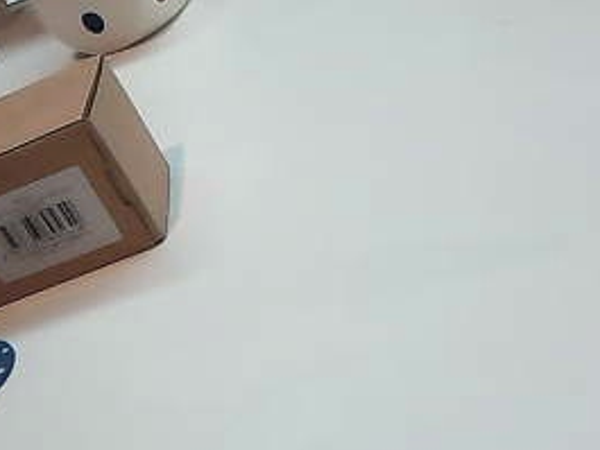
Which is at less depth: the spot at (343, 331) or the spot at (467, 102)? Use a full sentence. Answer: Looking at the spot at (343, 331) and the spot at (467, 102), what sits nearer the lens is the spot at (343, 331).
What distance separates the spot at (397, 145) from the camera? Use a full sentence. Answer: The distance between the lens and the spot at (397, 145) is 41.8 centimetres.
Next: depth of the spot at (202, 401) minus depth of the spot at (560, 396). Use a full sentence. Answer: From the viewpoint, the spot at (202, 401) is farther than the spot at (560, 396) by approximately 5.7 centimetres.
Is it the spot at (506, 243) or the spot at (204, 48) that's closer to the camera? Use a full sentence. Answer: For the spot at (506, 243) versus the spot at (204, 48), closer to the camera is the spot at (506, 243).
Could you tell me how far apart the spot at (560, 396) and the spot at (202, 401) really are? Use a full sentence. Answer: Measured point to point, the spot at (560, 396) and the spot at (202, 401) are 11.7 centimetres apart.
